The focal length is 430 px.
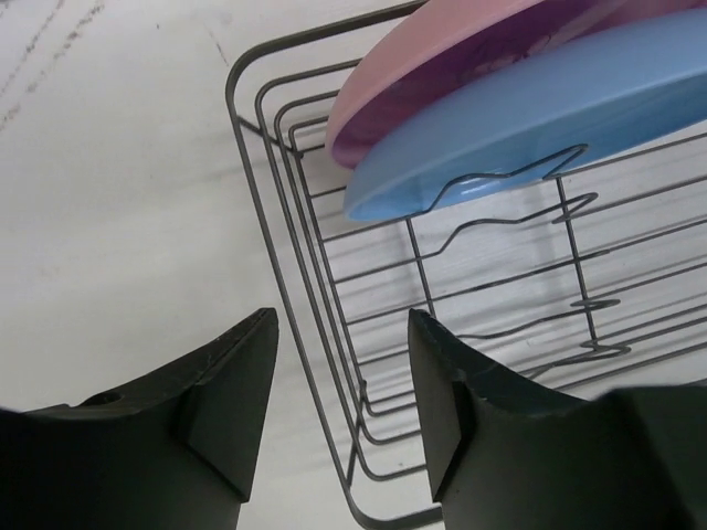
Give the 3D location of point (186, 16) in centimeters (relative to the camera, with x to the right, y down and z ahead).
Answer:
(-11.6, -17.4, 29.1)

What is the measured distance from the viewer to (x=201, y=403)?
0.08m

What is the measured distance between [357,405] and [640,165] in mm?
278

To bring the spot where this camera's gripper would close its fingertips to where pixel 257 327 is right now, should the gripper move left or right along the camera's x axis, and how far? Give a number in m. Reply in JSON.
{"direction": "left", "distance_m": 0.023}

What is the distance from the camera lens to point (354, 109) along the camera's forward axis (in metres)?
0.15

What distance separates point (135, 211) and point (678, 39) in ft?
1.01

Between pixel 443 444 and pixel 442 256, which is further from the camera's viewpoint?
pixel 442 256

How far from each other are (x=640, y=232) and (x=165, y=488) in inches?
14.52

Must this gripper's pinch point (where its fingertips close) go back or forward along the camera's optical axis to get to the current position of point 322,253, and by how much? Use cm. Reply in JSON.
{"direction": "forward", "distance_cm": 16.7}

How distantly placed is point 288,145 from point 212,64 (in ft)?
0.25

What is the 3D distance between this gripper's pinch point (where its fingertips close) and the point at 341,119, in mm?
72

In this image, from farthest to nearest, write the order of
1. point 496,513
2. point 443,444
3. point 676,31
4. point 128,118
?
point 128,118 > point 676,31 > point 443,444 > point 496,513

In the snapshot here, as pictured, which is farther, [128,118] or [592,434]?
[128,118]

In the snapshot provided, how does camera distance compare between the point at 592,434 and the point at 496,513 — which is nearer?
the point at 592,434

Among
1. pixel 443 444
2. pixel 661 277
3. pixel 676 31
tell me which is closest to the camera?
pixel 443 444

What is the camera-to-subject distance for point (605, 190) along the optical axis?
1.068ft

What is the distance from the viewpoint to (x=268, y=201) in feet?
1.01

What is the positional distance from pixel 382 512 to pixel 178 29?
39.0 centimetres

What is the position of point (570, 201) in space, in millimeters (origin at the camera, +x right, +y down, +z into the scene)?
(160, -52, 321)

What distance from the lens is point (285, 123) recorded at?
0.30 metres

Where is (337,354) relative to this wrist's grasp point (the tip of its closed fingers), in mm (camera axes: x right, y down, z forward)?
(-9, 47, 178)

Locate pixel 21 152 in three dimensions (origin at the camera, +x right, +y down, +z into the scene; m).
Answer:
(-0.231, -0.081, 0.294)

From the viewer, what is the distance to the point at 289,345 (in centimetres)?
32.3

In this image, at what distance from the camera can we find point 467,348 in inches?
4.06

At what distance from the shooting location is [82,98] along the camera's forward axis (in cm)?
29.3

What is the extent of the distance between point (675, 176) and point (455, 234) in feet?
0.58

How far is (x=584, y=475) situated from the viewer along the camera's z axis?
4.2 cm
